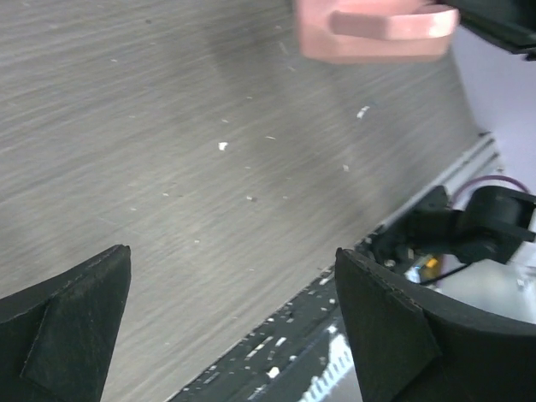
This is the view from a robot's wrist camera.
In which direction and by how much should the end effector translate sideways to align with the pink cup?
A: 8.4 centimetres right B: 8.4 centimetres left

A

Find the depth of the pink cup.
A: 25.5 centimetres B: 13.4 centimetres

A

